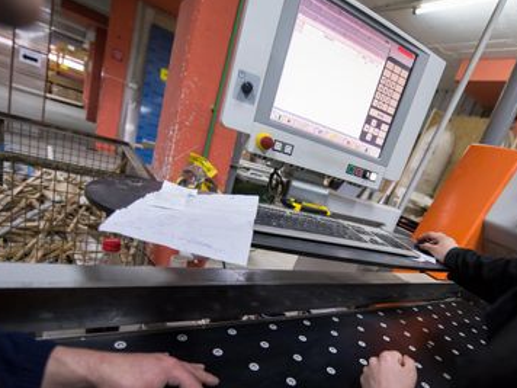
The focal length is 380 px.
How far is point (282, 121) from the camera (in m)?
1.187
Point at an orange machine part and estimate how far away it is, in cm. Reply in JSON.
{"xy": [471, 194], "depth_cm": 148.0}
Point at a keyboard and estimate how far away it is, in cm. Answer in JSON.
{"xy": [328, 231], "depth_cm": 99.3}
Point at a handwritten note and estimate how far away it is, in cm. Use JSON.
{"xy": [190, 223], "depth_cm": 76.5}
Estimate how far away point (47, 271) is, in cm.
68.3
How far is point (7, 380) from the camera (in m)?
0.515
